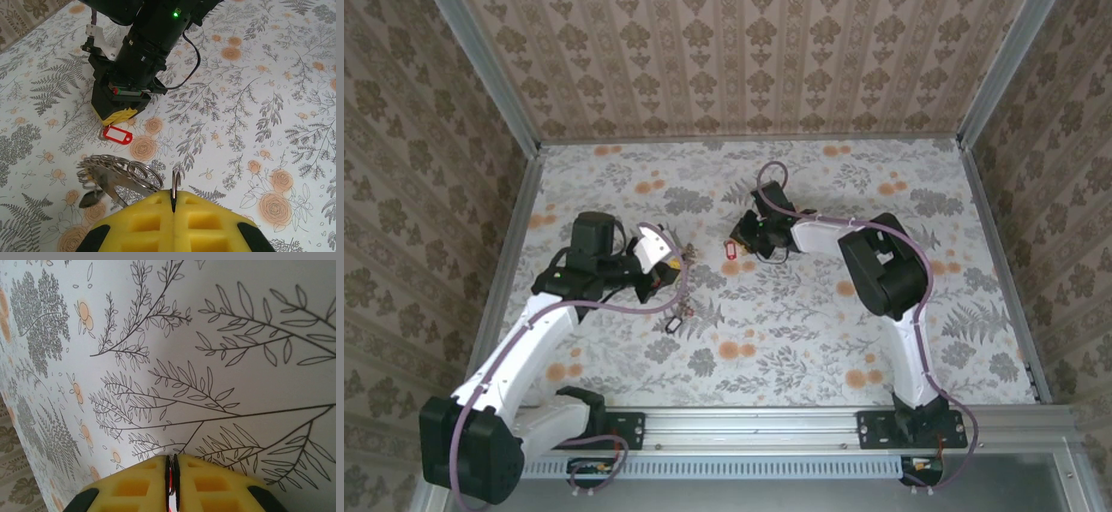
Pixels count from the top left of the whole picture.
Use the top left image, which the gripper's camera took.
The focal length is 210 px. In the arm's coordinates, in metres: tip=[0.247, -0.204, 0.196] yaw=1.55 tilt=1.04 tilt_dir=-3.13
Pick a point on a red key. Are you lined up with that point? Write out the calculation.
Red key: pixel (116, 134)
Where the gripper would land if lowered straight down: (181, 237)
Gap right in the picture ~ -0.096 m
Gap up in the picture ~ 0.143 m
Picture right, in the arm's axes = (cos(yaw), sin(yaw)) = (cos(1.55), sin(1.55)) = (0.021, 1.000)
Picture up, in the arm's axes = (-sin(yaw), cos(yaw)) = (-1.000, 0.021)
Move = gap right * picture right + gap up * picture up = -0.096 * (0.021, 1.000) + 0.143 * (-1.000, 0.021) = (-0.145, -0.093) m
Target = tip + move = (0.247, -0.204) + (-0.145, -0.093) = (0.102, -0.297) m
Distance to move = sqrt((-0.145)**2 + (-0.093)**2) = 0.172 m
Lined up (within 0.02 m)? 0.172 >= 0.02, so no
